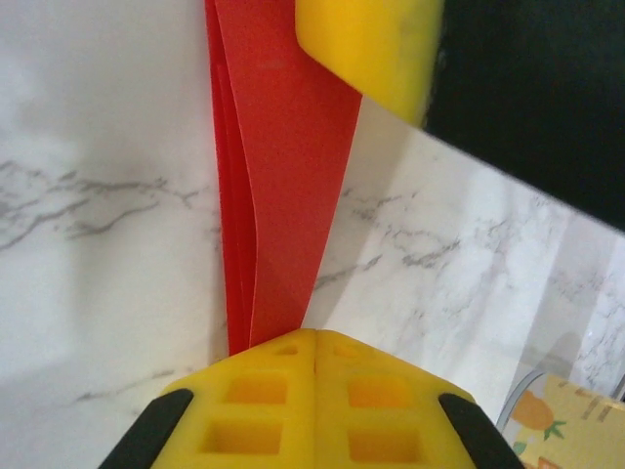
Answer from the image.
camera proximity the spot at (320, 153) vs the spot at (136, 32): the spot at (136, 32)
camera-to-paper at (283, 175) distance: 7.9 centimetres
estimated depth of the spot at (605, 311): 25.6 centimetres
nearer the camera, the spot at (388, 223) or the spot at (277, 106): the spot at (277, 106)
